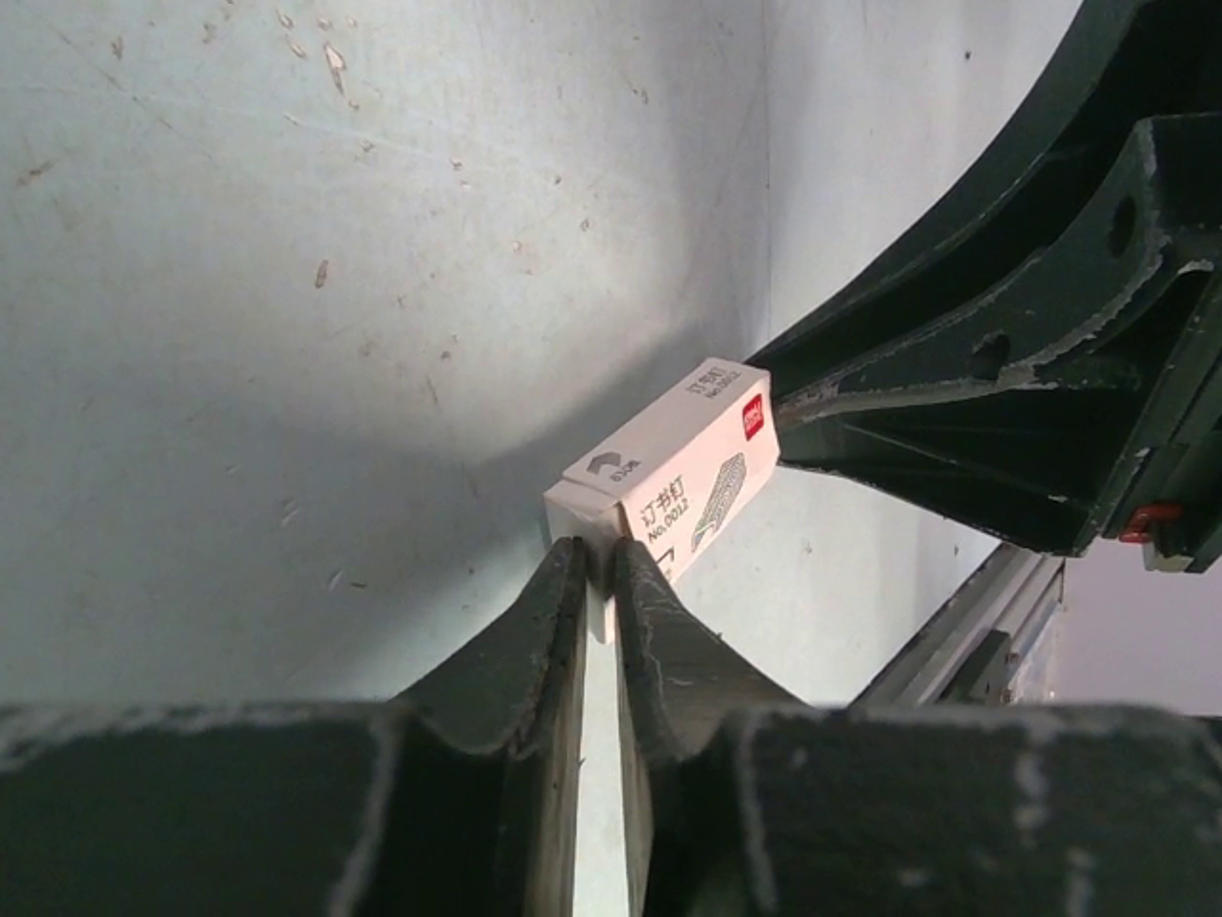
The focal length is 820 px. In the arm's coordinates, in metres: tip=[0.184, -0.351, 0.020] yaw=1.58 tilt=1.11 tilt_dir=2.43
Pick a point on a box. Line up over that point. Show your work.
Box: pixel (667, 478)
Spot straight below the gripper: (540, 548)
Error right in the image ≈ 0.013 m
Error up in the image ≈ 0.014 m
Image right, in the arm's axes = (cos(yaw), sin(yaw)) = (cos(1.58), sin(1.58)) = (-0.009, 1.000)
Image up, in the arm's axes = (-sin(yaw), cos(yaw)) = (-1.000, -0.009)
Move = error right · image right + error up · image up = 0.013 · (-0.009, 1.000) + 0.014 · (-1.000, -0.009) = (-0.014, 0.013) m
New position = tip + move = (0.184, -0.351) + (-0.014, 0.013) = (0.170, -0.338) m
Length of the move = √((-0.014)² + 0.013²) = 0.019 m
Already lined up (within 0.02 m)? 0.019 < 0.02, so yes
